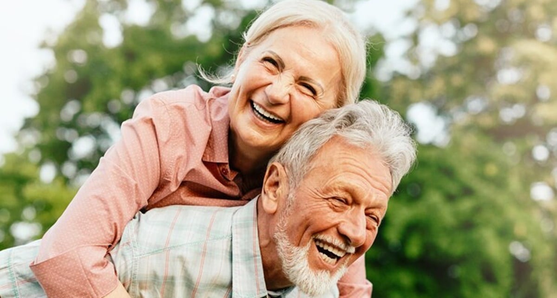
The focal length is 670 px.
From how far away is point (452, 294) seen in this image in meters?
11.3

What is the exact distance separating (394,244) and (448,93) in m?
5.09

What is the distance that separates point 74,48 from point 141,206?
43.7ft

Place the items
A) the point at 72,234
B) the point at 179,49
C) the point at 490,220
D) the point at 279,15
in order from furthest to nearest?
the point at 179,49, the point at 490,220, the point at 279,15, the point at 72,234

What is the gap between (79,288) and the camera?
6.59ft

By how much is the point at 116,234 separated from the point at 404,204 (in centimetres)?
921

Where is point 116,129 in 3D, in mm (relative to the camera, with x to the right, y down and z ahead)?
(-3291, -391, 13641)

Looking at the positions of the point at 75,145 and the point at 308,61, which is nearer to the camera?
the point at 308,61

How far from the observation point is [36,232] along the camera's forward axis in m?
11.6

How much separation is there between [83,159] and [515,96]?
29.7 ft

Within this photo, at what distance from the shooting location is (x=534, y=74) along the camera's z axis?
13812 millimetres

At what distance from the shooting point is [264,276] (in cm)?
240

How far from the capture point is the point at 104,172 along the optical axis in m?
2.11

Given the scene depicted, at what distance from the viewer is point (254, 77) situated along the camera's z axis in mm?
2305

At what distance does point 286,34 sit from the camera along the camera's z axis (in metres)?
2.34

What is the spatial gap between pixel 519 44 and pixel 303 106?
42.4ft

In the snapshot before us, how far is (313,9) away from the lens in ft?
7.86

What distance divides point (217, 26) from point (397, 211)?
5.87 metres

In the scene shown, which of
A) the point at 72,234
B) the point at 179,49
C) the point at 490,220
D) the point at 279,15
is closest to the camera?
the point at 72,234

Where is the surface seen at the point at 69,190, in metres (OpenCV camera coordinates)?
(-3.69, 0.73, 11.87)

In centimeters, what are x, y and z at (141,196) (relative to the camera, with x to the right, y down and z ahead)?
(-44, 15, 217)

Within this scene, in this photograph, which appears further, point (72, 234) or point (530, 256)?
point (530, 256)

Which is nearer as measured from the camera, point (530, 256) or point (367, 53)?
point (367, 53)
